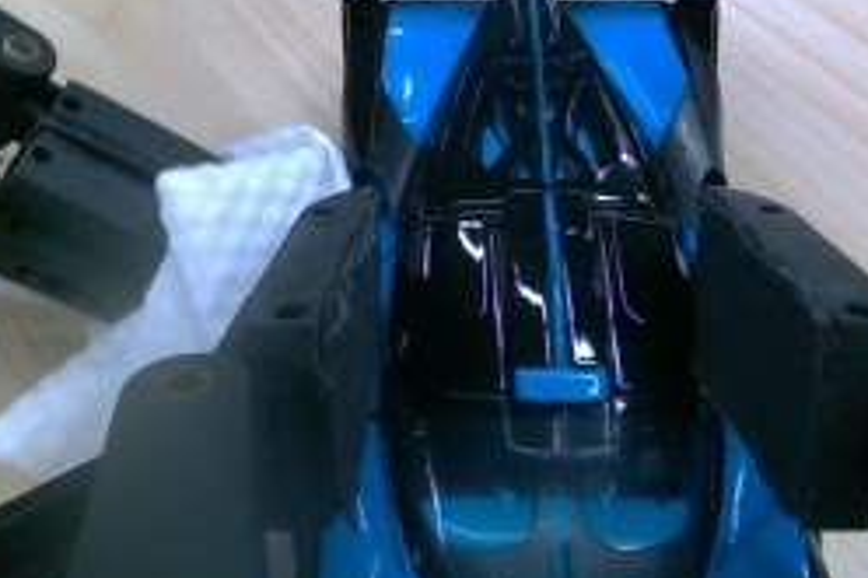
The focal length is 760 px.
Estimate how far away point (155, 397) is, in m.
0.059
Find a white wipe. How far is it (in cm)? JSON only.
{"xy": [232, 201], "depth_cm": 10.6}
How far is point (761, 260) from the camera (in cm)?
7.5
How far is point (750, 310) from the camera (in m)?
0.077
